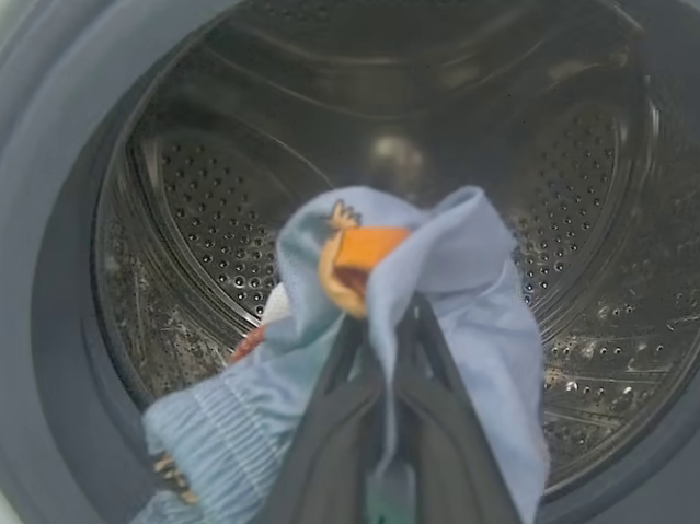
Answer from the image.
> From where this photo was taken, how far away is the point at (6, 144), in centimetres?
I'd say 12.7cm.
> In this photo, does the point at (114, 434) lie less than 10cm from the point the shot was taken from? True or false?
false
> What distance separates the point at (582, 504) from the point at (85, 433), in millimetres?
It's about 226mm.
